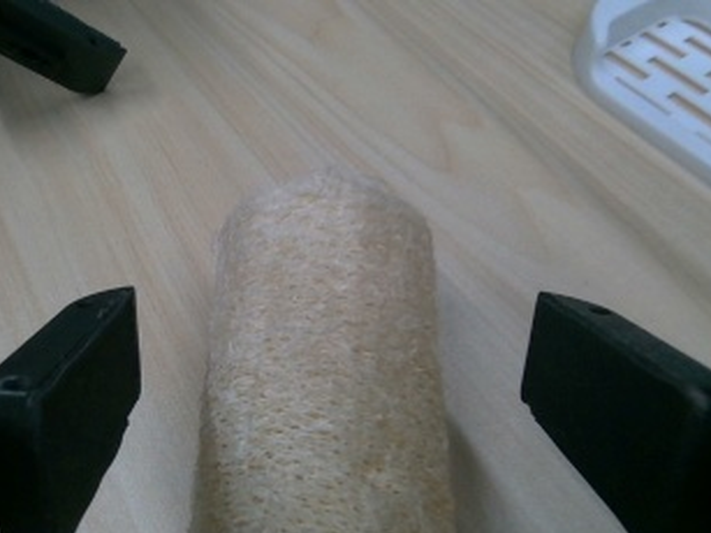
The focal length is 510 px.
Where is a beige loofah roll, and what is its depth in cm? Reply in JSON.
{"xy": [325, 469], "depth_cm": 7.7}
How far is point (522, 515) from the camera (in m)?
0.11
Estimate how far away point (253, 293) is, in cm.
9.5
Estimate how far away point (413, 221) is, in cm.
10.6
